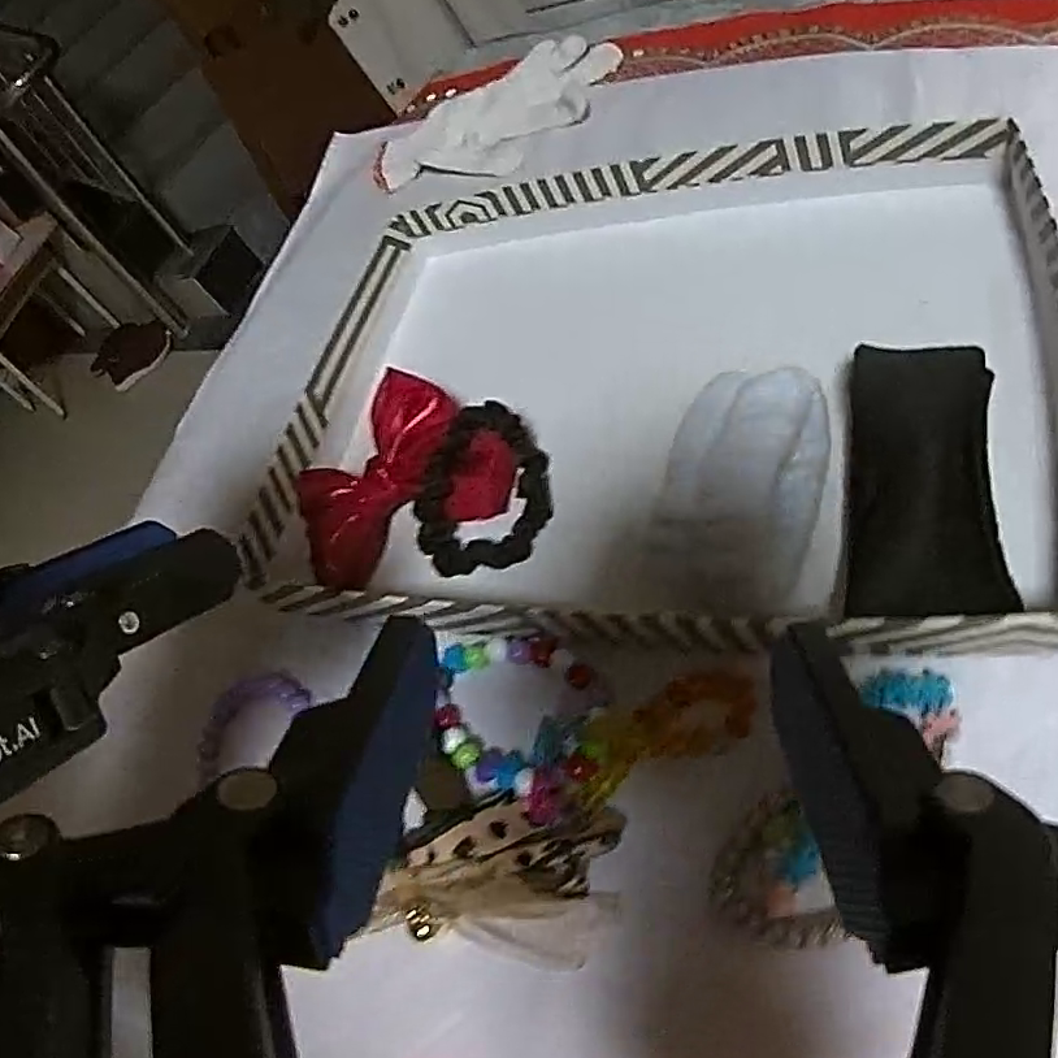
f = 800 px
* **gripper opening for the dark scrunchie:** 2 in
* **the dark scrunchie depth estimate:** 12 in
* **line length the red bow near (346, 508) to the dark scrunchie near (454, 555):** 2 in
